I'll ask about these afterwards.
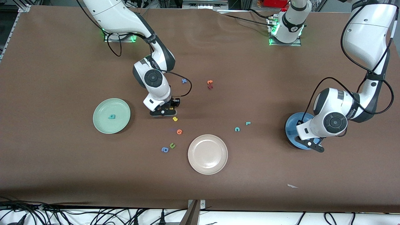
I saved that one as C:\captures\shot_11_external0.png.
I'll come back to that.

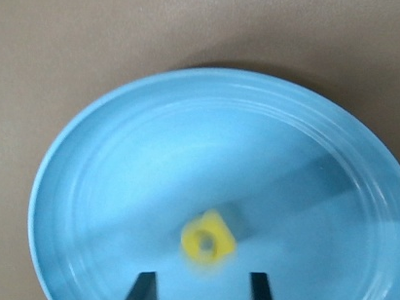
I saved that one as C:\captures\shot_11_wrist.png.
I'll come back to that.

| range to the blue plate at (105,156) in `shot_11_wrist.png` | 19.3 centimeters |
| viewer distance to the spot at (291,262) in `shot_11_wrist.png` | 19.6 centimeters |
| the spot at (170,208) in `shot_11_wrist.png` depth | 19.9 centimeters |
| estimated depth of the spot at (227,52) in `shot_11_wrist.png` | 17.5 centimeters |
